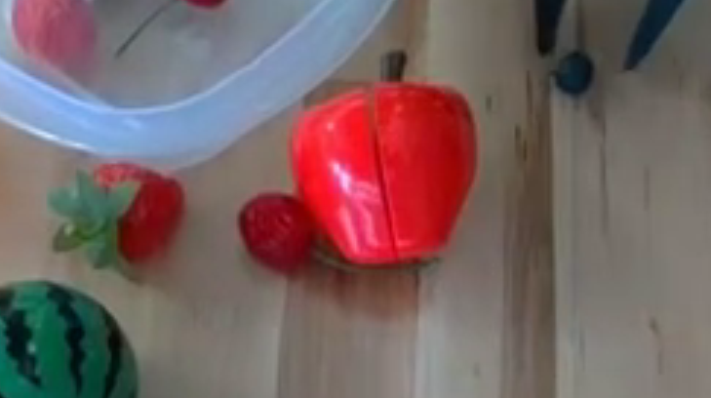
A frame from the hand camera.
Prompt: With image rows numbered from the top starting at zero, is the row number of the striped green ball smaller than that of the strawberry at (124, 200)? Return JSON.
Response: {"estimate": "no"}

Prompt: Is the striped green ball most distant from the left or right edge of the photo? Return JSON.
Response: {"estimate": "right"}

